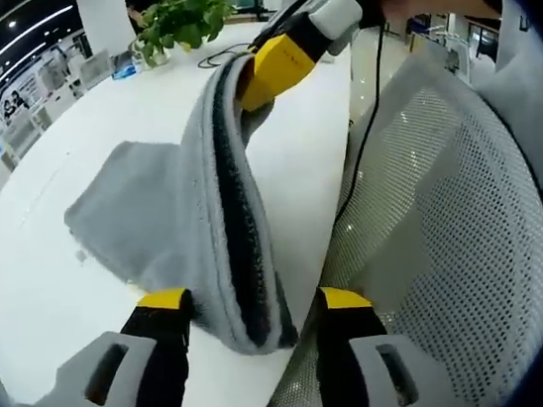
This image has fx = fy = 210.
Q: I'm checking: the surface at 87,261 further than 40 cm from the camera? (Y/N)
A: N.
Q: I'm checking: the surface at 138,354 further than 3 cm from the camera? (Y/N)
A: Y.
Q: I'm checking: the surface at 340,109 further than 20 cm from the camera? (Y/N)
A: Y.
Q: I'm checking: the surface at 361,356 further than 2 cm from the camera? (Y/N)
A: Y.
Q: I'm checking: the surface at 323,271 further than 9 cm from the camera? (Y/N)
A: Y.
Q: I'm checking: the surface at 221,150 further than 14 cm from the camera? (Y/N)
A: N.
